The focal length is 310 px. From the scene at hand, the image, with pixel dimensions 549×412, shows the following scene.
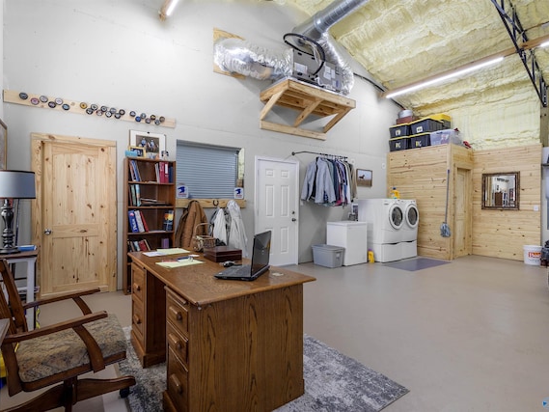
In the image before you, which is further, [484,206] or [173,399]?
[484,206]

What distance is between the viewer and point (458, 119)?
7118mm

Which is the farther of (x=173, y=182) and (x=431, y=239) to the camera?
(x=431, y=239)

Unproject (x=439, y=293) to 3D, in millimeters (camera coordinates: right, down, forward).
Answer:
(2147, 1143, 3995)

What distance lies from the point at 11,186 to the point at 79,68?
2.10 meters

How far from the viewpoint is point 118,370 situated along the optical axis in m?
2.17

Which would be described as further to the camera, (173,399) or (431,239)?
(431,239)

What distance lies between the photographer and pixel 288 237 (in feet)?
18.6

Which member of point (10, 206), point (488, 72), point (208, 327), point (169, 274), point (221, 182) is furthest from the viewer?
point (488, 72)

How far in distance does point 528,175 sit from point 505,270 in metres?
2.19

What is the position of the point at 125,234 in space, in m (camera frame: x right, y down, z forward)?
(-1.89, 0.37, 3.88)

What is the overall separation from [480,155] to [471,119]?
34.2 inches

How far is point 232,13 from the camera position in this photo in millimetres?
4993

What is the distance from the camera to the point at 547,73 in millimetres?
5782

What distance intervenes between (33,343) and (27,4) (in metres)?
3.92

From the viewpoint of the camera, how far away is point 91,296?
3.76 meters

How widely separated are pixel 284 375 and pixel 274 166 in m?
4.10

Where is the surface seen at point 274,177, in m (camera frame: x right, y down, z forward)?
(0.00, -0.52, 5.50)

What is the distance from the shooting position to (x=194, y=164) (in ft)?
15.6

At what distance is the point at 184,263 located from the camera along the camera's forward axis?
2.18 m

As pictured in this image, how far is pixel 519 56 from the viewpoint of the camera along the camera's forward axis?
5.54 meters

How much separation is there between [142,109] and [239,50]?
1.70 m

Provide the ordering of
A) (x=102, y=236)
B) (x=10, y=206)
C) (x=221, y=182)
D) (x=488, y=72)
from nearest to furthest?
(x=10, y=206)
(x=102, y=236)
(x=221, y=182)
(x=488, y=72)
